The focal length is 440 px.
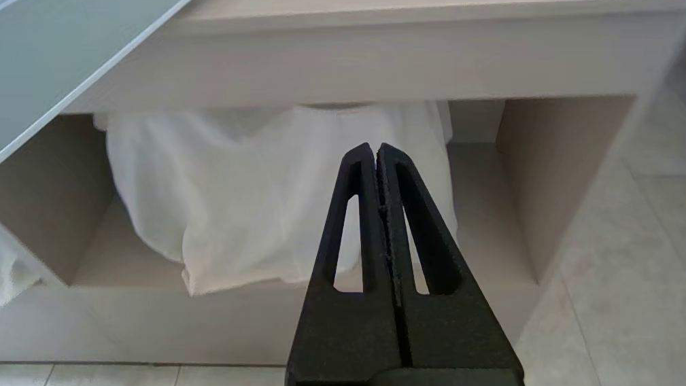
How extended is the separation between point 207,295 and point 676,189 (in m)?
1.342

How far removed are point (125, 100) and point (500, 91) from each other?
37.9cm

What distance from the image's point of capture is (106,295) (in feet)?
2.621

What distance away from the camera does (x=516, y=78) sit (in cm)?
41.5

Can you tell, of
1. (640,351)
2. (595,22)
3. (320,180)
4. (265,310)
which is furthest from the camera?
(640,351)

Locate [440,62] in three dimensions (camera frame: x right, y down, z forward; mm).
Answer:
(90, -121, 403)

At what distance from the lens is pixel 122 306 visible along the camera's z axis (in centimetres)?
83.1

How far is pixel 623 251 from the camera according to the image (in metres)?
1.183

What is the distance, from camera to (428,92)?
431mm

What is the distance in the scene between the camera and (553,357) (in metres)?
1.037

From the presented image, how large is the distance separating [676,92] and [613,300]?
0.905 meters

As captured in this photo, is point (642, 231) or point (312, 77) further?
point (642, 231)

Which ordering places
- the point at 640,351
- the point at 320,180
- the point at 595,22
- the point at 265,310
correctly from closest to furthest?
the point at 595,22 → the point at 320,180 → the point at 265,310 → the point at 640,351

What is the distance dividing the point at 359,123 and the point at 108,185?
59.1 cm

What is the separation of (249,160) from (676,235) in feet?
3.958

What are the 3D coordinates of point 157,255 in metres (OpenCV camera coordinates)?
(-0.342, 0.115, 0.808)

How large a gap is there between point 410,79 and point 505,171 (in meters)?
0.521

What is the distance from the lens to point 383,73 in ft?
1.360

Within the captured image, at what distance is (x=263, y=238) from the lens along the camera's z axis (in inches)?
28.08

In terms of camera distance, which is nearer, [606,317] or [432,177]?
[432,177]

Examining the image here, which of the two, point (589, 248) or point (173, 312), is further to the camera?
point (589, 248)

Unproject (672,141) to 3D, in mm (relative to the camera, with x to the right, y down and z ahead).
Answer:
(1061, -167, 1402)

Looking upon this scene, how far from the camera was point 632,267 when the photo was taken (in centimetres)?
115.4
